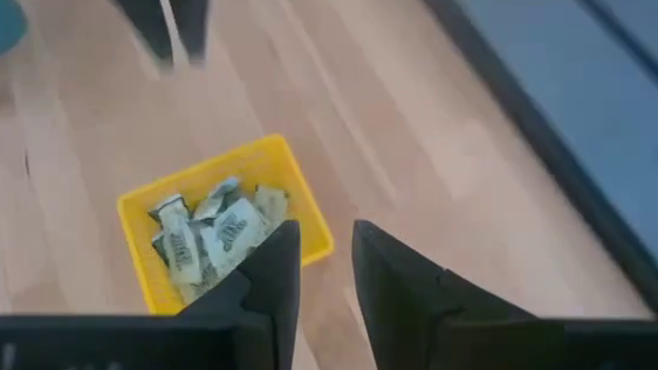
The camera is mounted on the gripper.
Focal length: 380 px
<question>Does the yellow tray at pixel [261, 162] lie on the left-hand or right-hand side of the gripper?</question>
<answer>Left</answer>
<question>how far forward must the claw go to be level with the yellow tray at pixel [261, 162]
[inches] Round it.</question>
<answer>Approximately 10 inches</answer>
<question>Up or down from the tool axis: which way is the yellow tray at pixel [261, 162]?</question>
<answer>Down</answer>
